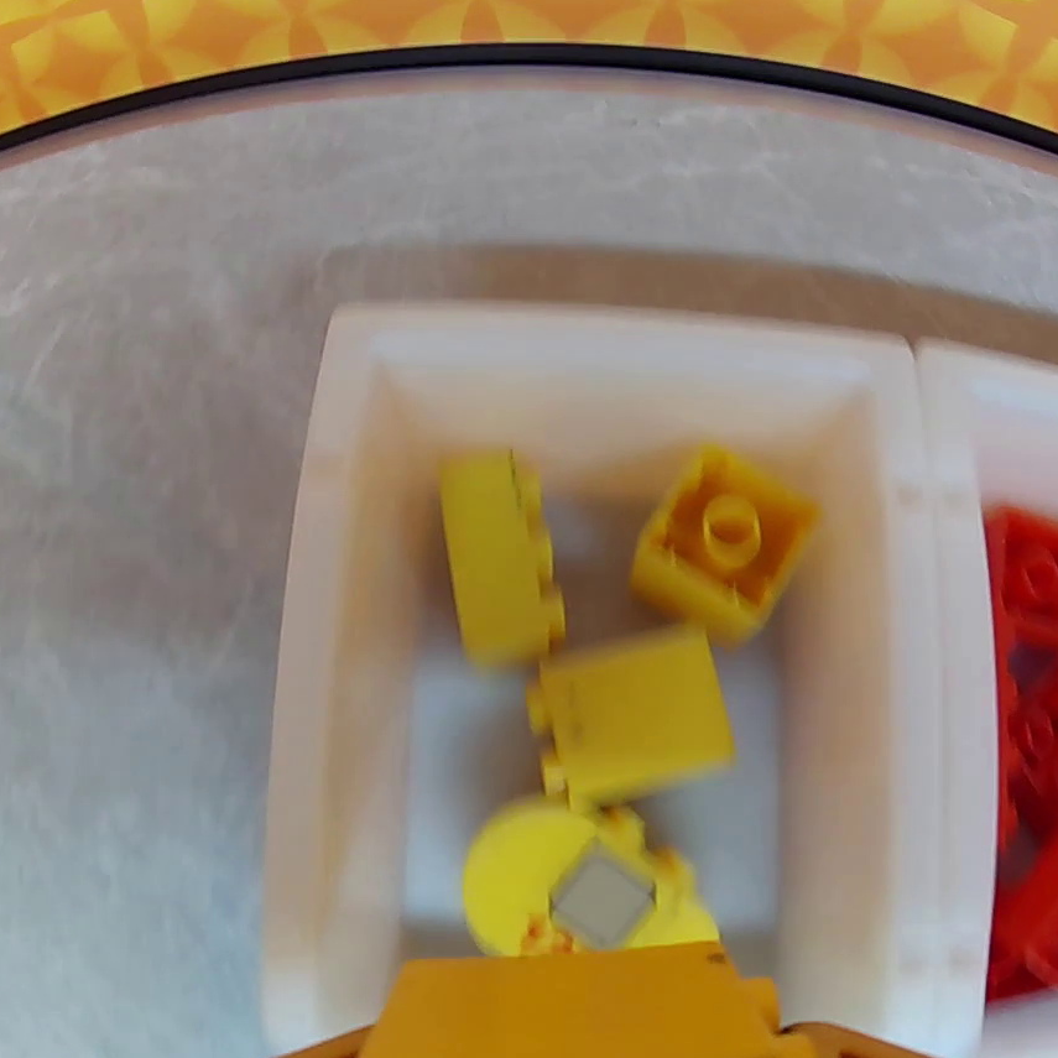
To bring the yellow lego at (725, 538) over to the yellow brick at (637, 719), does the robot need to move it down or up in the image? down
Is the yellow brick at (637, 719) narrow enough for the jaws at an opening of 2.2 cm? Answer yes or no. no
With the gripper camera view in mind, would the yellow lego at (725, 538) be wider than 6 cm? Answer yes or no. no
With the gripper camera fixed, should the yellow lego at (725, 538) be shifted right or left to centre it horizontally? left
